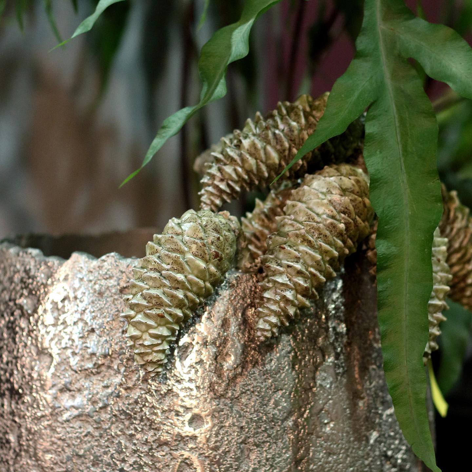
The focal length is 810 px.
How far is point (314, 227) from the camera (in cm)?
39.6
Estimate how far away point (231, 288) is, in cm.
39.4
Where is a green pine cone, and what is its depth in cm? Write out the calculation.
Location: (312, 242)
Edge pixels: (258, 337), (353, 167)
Size in pixels = sqrt((353 - 258)^2 + (337 - 167)^2) = 195 px
True size: about 9.5 cm
Depth = focal length * true size / size in pixels = 810 * 9.5 / 195 = 39.5 cm
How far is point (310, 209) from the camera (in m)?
0.400
